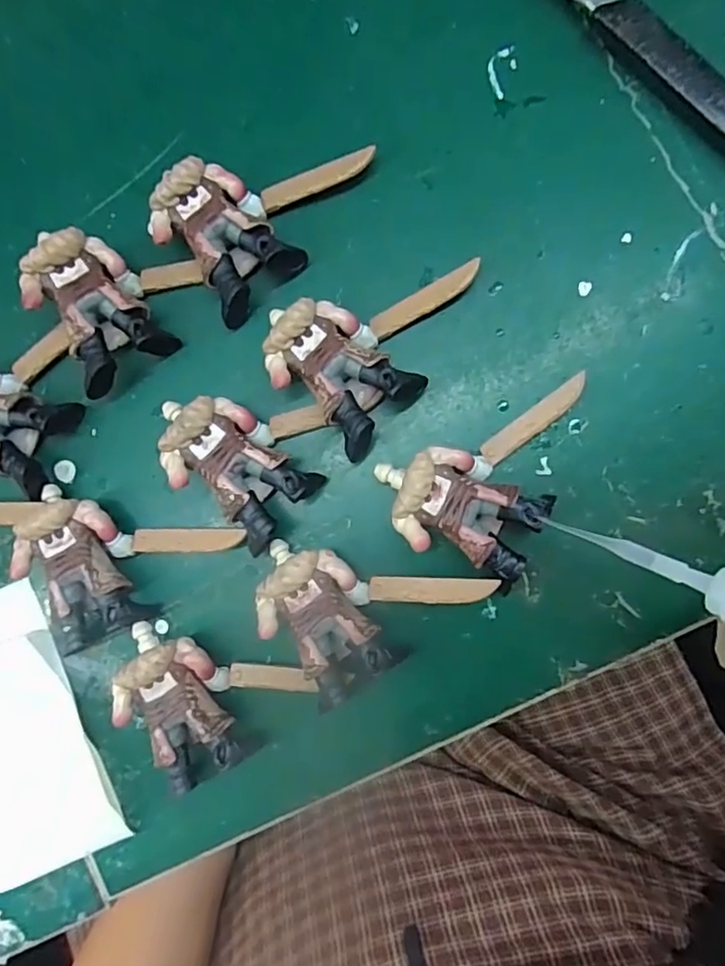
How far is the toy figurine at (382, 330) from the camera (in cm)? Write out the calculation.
Opposite edges: (302, 434), (479, 258)
Actual size ≈ 8.9 cm
Size in the image = √((479 − 302)² + (434 − 258)²) = 250 px
Focal length ≈ 590 px
Distance from the camera = focal length × actual size / size in the image = 590 × 8.9 / 250 = 21.0 cm
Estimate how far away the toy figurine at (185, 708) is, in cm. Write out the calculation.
Opposite edges: (176, 638), (177, 794)
Actual size ≈ 5.6 cm
Size in the image = √((177 − 176)² + (794 − 638)²) = 156 px
Distance from the camera = focal length × actual size / size in the image = 590 × 5.6 / 156 = 21.2 cm
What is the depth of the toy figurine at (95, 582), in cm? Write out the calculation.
Opposite edges: (60, 489), (61, 651)
Actual size ≈ 5.9 cm
Size in the image = √((61 − 60)² + (651 − 489)²) = 162 px
Distance from the camera = focal length × actual size / size in the image = 590 × 5.9 / 162 = 21.5 cm
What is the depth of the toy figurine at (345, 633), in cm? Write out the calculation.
Opposite edges: (269, 545), (498, 588)
Actual size ≈ 8.2 cm
Size in the image = √((498 − 269)² + (588 − 545)²) = 233 px
Distance from the camera = focal length × actual size / size in the image = 590 × 8.2 / 233 = 20.8 cm
